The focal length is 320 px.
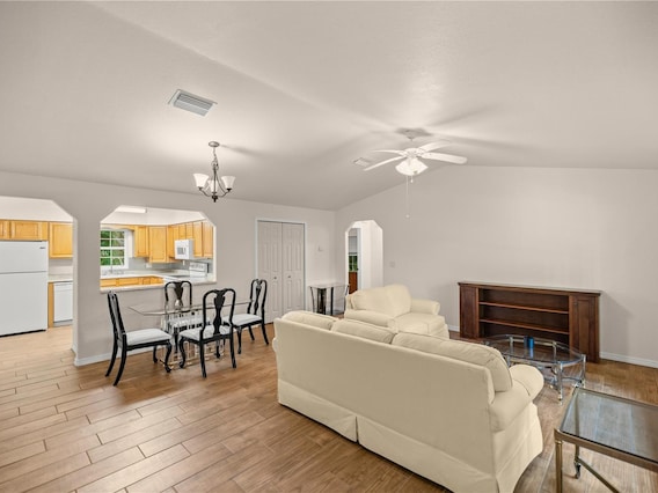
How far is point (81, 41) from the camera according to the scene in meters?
2.02

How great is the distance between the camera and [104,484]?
2058 millimetres

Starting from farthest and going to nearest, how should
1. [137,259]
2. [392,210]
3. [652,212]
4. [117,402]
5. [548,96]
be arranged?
[137,259] → [392,210] → [652,212] → [117,402] → [548,96]

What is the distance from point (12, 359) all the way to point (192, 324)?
2416mm

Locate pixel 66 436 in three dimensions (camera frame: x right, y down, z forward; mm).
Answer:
(-2053, 1496, 2598)

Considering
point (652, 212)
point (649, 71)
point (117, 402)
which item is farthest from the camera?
point (652, 212)

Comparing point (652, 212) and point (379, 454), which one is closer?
point (379, 454)

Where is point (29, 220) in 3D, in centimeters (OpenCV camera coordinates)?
(-549, -48, 611)

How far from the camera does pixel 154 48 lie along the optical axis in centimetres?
212

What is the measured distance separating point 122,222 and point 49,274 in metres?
1.62

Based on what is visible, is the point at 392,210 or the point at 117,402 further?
the point at 392,210

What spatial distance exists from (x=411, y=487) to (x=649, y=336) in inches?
160

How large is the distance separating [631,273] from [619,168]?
1.37 metres

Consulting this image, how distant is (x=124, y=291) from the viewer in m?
4.61

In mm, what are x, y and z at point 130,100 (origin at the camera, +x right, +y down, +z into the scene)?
(-1610, -1193, 2678)

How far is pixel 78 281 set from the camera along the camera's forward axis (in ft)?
13.8

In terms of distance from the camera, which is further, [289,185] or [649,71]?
[289,185]

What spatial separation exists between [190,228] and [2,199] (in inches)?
123

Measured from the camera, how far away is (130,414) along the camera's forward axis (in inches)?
114

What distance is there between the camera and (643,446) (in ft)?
5.20

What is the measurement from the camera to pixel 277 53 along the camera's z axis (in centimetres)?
216

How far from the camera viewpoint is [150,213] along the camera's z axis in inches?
296

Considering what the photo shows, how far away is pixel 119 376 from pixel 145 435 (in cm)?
125
